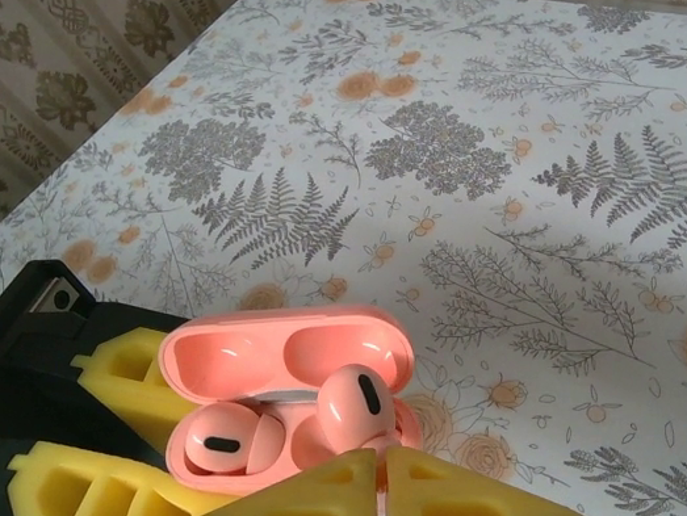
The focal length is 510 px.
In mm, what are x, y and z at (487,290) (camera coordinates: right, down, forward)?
(93, 21, 324)

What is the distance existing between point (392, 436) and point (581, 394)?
218 mm

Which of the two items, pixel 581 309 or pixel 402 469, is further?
pixel 581 309

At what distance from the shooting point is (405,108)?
451 mm

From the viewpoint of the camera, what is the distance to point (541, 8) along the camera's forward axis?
466 millimetres

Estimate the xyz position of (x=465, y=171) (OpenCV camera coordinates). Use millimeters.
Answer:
(93, -66, 387)

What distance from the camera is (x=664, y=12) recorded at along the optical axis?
424 mm

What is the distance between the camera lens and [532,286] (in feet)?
1.03

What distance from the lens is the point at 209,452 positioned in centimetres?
11.0

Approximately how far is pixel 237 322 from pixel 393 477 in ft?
0.17

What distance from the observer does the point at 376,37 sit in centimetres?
52.6

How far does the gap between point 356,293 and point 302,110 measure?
221 mm

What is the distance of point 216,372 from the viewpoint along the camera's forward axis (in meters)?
0.12

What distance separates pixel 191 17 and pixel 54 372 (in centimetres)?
68.7

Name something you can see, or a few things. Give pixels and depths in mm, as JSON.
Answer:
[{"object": "case", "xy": [285, 355], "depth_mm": 113}]

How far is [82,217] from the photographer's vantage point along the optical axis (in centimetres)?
51.9

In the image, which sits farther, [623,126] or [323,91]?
[323,91]
